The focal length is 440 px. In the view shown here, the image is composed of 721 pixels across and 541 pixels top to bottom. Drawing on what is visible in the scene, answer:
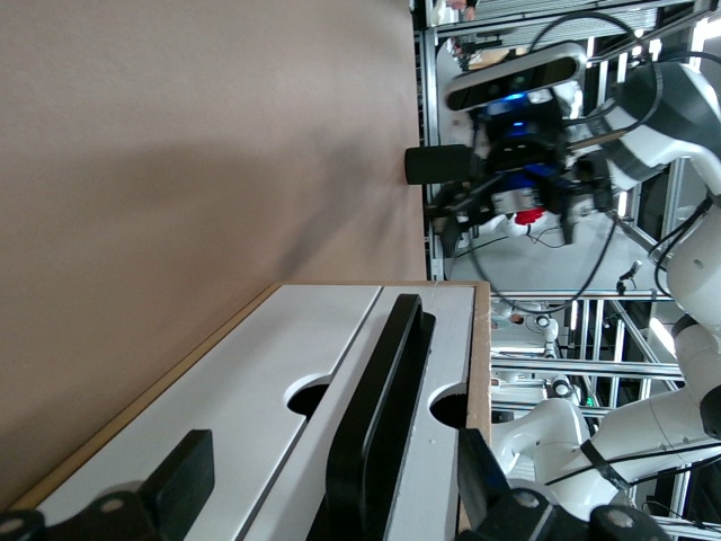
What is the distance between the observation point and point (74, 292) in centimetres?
23.1

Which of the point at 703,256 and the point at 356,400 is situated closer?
the point at 356,400

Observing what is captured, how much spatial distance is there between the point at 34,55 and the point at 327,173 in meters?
0.401

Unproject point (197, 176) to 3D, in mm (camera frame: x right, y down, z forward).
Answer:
(-126, -75, 330)

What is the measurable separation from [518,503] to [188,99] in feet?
1.078

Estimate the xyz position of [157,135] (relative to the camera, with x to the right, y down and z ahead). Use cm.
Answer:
(-13.7, -9.3, 28.8)

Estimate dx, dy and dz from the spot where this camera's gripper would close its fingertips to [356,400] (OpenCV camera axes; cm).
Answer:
(0.7, -0.5, 3.6)

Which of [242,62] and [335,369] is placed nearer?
[335,369]

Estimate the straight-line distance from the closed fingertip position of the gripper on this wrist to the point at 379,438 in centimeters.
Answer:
5.0

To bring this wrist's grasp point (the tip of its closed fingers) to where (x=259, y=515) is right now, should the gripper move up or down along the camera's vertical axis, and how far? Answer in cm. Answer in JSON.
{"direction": "down", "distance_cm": 4.0}

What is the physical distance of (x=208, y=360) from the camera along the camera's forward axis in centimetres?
31.9

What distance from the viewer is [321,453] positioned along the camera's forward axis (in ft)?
0.703

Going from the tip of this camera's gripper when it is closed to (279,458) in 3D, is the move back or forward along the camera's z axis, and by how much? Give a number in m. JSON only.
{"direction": "forward", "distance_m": 0.051}

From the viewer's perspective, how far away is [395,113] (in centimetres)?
104.7

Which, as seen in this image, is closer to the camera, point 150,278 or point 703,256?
point 150,278

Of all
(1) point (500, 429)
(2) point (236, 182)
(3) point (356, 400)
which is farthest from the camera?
(1) point (500, 429)

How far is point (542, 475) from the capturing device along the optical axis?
32.49 inches

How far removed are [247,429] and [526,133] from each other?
0.369m

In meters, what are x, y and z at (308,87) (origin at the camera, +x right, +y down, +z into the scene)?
(-0.069, -0.230, 0.533)

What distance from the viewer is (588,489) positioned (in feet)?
2.496

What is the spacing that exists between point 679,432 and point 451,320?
54.6 centimetres

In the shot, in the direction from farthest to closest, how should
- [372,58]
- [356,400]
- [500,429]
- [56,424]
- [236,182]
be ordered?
[500,429], [372,58], [236,182], [56,424], [356,400]

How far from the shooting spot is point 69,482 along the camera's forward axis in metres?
0.219

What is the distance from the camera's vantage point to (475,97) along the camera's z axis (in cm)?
41.1

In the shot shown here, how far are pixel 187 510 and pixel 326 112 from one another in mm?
543

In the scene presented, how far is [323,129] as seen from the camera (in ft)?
1.916

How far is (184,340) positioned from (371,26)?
0.739m
